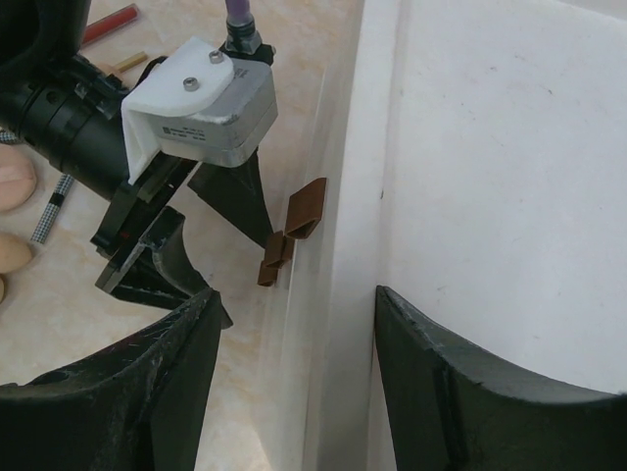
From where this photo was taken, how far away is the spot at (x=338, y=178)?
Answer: Approx. 15.1 cm
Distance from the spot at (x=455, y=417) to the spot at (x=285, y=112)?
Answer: Approx. 40.1 cm
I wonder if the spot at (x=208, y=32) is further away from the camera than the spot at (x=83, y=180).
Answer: Yes
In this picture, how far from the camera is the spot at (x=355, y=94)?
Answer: Approx. 16.0 cm
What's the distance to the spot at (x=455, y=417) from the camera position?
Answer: Approx. 7.3 cm
